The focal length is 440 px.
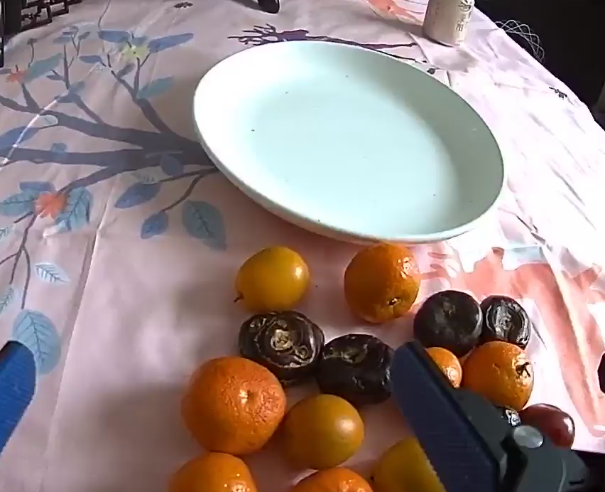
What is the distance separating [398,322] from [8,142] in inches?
13.30

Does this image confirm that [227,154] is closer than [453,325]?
No

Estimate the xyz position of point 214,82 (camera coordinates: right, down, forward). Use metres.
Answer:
(-0.069, -0.135, 0.338)

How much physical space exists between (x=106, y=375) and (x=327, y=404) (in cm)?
11.3

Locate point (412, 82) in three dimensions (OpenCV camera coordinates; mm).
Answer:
(115, -157, 404)

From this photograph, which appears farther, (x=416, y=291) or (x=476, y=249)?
(x=476, y=249)

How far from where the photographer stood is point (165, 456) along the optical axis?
0.18 m

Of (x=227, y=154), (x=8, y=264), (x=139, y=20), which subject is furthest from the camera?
(x=139, y=20)

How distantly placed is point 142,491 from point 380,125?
1.092 feet

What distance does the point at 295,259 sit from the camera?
0.24 meters

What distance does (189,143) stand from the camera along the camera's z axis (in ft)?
1.07

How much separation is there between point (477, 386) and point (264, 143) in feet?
0.76

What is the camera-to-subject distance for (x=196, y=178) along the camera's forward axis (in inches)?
11.94

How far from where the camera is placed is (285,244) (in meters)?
0.28

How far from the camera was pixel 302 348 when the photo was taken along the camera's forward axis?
216 mm

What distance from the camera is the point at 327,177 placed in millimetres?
318

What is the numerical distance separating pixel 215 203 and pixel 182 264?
0.181 ft

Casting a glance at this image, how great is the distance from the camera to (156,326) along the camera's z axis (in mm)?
227

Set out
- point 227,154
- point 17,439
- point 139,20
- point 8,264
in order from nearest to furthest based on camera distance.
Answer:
point 17,439 < point 8,264 < point 227,154 < point 139,20

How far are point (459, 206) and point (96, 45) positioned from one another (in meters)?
0.41

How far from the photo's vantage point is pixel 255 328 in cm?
21.9

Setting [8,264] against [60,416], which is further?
[8,264]

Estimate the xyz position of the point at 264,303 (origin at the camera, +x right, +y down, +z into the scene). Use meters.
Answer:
(-0.020, 0.030, 0.230)
